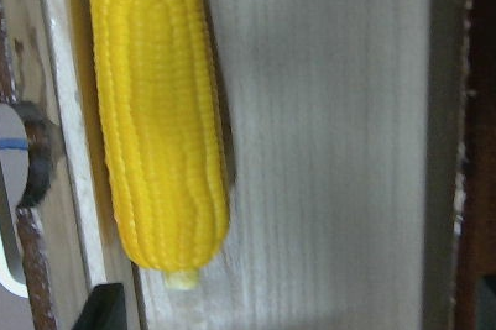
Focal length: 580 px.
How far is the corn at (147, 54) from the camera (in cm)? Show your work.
True size ≈ 4.1 cm
Edge pixels: (95, 60), (210, 48)
Size in the image = sqrt((210 - 95)^2 + (60 - 48)^2) = 116 px
Distance = focal length * true size / size in the image = 580 * 4.1 / 116 = 20.5 cm
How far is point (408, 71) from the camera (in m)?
0.241
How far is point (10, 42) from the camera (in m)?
0.198
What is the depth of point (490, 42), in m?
0.190
